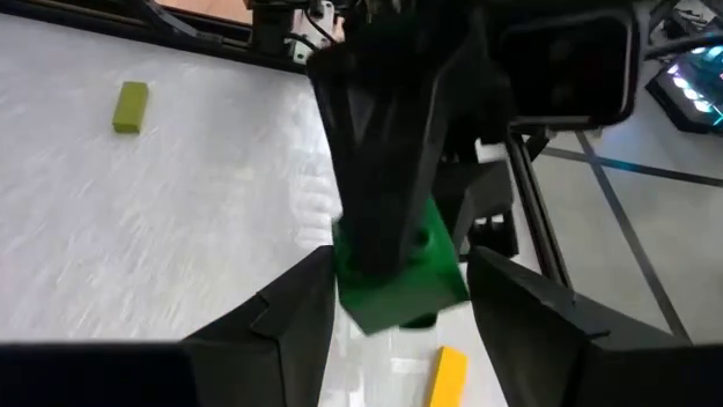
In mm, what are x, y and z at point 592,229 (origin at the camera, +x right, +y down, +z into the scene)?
(1205, 136, 1942)

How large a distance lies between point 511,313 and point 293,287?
47mm

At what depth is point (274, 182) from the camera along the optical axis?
432mm

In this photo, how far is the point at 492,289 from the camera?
8.9 cm

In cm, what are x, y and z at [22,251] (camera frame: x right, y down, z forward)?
(-29.5, 4.2, 32.6)

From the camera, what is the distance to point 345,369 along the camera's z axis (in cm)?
32.7

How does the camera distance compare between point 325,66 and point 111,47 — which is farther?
point 111,47

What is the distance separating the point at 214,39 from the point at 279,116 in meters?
0.159

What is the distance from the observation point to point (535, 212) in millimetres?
484

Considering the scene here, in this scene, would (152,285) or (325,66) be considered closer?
(325,66)

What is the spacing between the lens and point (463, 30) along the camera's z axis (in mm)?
113

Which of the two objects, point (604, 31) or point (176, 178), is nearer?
point (604, 31)

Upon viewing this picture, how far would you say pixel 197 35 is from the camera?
0.526 meters

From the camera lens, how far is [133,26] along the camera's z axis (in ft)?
1.699

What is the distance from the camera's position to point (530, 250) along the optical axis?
45.7cm

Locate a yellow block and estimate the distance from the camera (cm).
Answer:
[445, 376], 32.6 cm

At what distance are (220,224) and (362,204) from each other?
1.057 ft

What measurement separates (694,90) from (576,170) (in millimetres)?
1623
